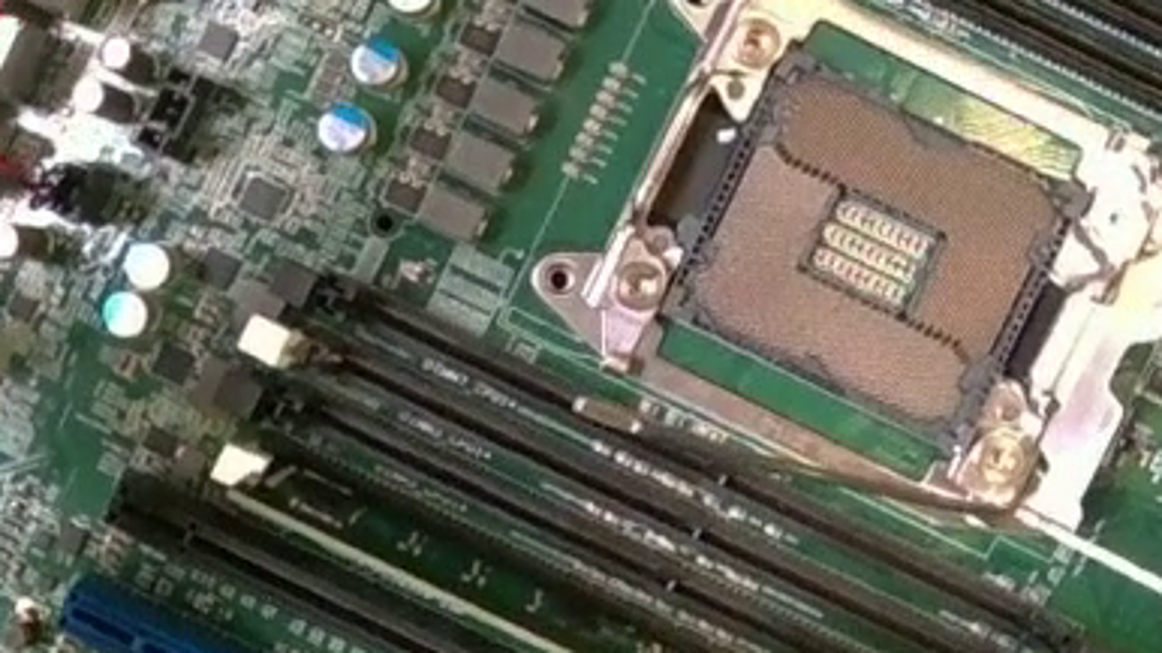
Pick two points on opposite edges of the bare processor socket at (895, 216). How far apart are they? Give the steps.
Real size: about 7.7 cm
Endpoints: (781, 449), (973, 57)
Apparent size = sqrt((973 - 781)^2 + (449 - 57)^2) = 436 px
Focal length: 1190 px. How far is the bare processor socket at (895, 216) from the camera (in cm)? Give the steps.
Depth = focal length * real size / apparent size = 1190 * 7.7 / 436 = 21.0 cm
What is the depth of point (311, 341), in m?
0.20
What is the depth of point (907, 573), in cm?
20.4
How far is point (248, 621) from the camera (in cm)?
21.2
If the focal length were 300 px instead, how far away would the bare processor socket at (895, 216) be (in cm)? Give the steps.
Depth = focal length * real size / apparent size = 300 * 7.7 / 436 = 5.3 cm
